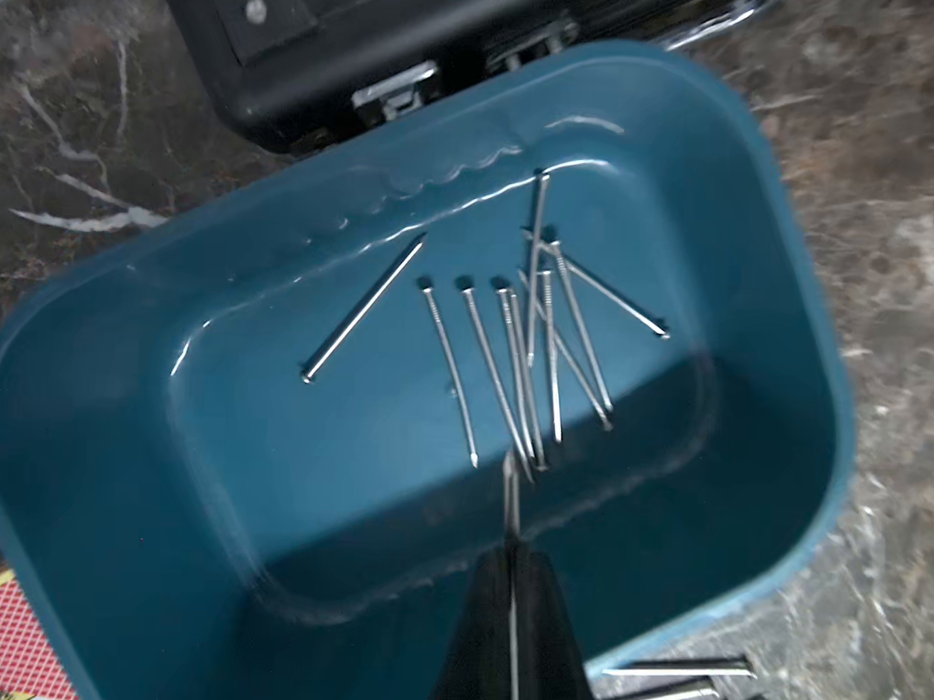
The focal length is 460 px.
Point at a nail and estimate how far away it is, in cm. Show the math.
Pixel: (415, 247)
Endpoints: (303, 380), (425, 233)
Size in the image = sqrt((425 - 303)**2 + (380 - 233)**2) = 191 px
True size ~ 7.7 cm
Depth = focal length * true size / size in the image = 460 * 7.7 / 191 = 18.5 cm
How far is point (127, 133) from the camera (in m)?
0.19
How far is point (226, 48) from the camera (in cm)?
12.6
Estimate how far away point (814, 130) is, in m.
0.20
